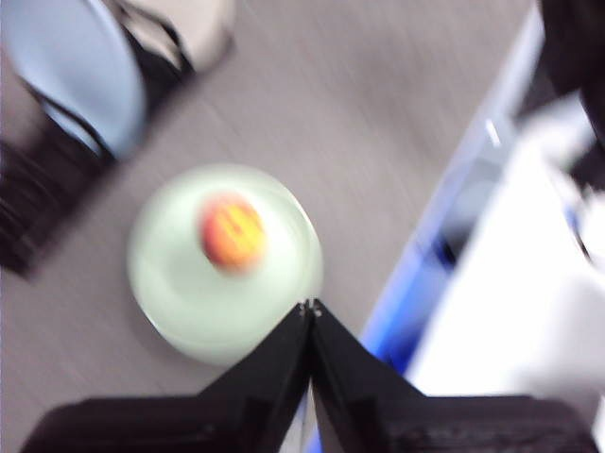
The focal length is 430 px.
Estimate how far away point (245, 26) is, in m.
0.639
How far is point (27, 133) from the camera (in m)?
0.567
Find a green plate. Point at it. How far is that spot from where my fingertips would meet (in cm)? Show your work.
Where the fingertips would meet: pixel (312, 330), depth: about 12.3 cm
Green plate: pixel (213, 313), depth: about 47.1 cm
Forward = object depth - fingertip depth = 47.1 - 12.3 = 34.8 cm
Right of the fingertips: about -10.7 cm
Down from the fingertips: about 6.5 cm
Distance = sqrt(forward^2 + right^2 + down^2) = sqrt(34.8^2 + (-10.7)^2 + 6.5^2) = 37.0 cm
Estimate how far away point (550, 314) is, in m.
0.457
